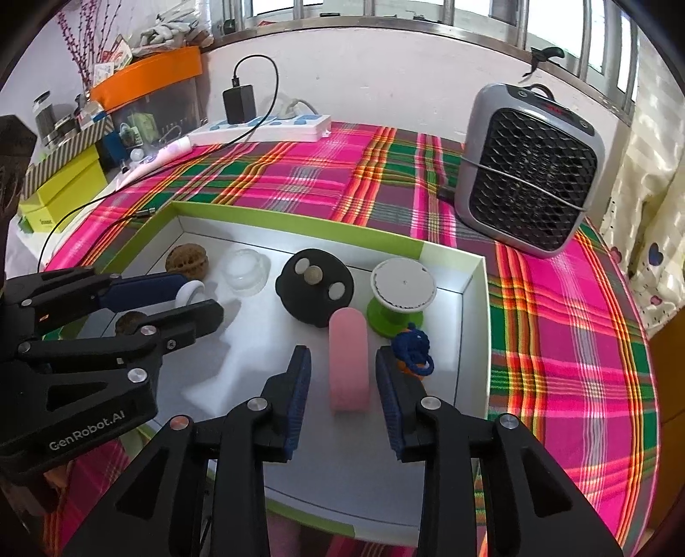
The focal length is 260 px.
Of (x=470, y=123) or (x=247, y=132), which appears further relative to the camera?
(x=247, y=132)

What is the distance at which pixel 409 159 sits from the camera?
0.988 feet

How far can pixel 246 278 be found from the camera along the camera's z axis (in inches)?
5.98

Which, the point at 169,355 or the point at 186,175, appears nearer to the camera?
the point at 169,355

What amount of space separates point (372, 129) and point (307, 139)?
0.12m

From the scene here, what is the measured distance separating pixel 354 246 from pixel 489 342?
96mm

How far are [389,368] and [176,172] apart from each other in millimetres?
383

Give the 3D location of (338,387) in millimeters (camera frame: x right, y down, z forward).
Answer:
(-1, 42, 106)

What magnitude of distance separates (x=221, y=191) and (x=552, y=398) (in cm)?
33.9

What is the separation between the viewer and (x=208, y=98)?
1.478 feet

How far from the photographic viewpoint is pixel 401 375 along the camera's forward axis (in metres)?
0.09

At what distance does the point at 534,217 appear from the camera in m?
0.16

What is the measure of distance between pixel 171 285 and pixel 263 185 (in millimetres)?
156

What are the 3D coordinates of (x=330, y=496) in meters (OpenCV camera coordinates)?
(-0.005, 0.094, 0.091)

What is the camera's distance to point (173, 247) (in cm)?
19.4

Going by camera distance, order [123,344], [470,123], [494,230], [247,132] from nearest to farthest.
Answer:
[123,344], [470,123], [494,230], [247,132]

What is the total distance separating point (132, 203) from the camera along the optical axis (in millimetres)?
255

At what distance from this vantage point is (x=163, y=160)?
317 mm

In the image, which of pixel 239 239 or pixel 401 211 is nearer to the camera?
pixel 239 239

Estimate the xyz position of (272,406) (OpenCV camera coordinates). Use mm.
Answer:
(-22, 38, 77)

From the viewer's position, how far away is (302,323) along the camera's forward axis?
150mm

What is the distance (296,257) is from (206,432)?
0.11m

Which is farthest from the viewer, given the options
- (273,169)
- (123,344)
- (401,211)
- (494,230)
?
(273,169)
